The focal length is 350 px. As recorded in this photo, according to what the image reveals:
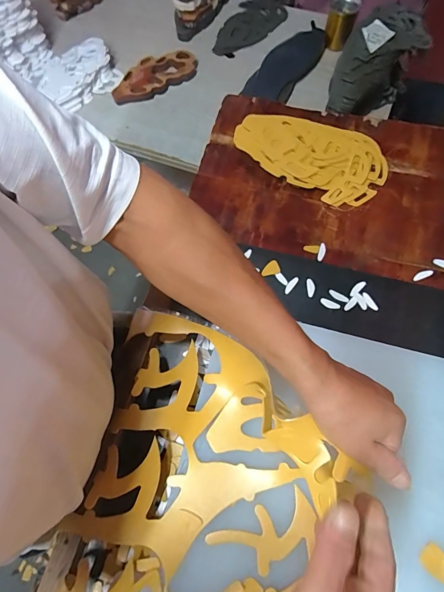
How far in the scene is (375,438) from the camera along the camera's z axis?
319mm

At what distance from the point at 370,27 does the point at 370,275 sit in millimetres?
515

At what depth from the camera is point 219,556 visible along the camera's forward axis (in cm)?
42.0

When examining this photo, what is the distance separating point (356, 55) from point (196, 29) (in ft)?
1.63

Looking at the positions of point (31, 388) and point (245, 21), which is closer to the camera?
point (31, 388)

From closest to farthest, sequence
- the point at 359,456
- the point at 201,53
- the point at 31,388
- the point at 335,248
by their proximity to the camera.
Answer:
the point at 31,388 → the point at 359,456 → the point at 335,248 → the point at 201,53

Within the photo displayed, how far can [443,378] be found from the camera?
471 millimetres

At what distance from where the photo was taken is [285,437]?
357 mm

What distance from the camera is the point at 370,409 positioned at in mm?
311

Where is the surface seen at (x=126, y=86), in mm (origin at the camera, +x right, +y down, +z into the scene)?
(-237, -522, 886)

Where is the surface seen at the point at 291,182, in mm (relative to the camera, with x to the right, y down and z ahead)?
(120, -196, 612)

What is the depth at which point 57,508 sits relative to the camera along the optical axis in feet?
1.10

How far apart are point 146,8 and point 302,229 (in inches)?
34.14

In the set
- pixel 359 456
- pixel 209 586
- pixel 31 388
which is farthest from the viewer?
pixel 209 586

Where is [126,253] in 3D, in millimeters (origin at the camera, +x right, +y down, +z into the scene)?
(-89, -40, 331)

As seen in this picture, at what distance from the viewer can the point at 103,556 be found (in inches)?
18.05

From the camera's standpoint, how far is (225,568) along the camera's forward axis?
0.41 m

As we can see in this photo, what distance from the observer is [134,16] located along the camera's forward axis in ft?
3.31

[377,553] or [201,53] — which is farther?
[201,53]

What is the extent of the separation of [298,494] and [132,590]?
22.5 cm

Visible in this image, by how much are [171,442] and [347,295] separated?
1.119 ft

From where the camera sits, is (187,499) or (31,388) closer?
(31,388)

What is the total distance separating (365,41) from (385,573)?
2.756ft
